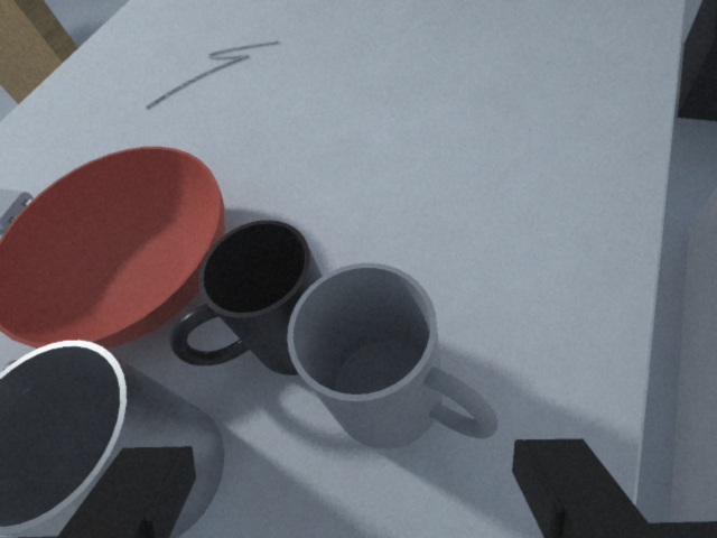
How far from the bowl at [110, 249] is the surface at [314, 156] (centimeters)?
20 cm
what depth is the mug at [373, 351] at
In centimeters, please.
32 cm
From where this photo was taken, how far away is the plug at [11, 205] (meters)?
0.46 m
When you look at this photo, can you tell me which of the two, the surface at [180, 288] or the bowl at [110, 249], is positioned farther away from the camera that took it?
the bowl at [110, 249]
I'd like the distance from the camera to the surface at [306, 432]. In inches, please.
12 in
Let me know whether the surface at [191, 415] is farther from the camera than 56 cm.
no
